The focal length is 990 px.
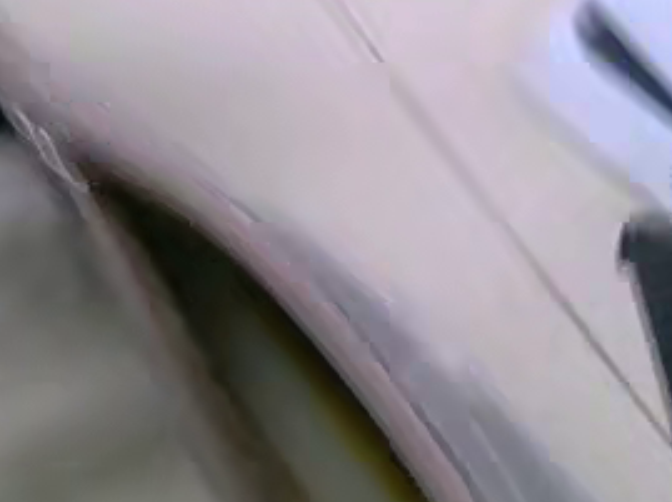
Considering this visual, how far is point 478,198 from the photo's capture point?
0.339m

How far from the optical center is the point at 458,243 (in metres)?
0.321

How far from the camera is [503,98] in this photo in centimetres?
38.1

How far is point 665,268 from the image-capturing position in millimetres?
99

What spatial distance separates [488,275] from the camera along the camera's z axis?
316 mm

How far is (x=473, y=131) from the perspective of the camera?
0.362 meters

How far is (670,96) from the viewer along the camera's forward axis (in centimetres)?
37.7

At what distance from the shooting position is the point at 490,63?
392 millimetres
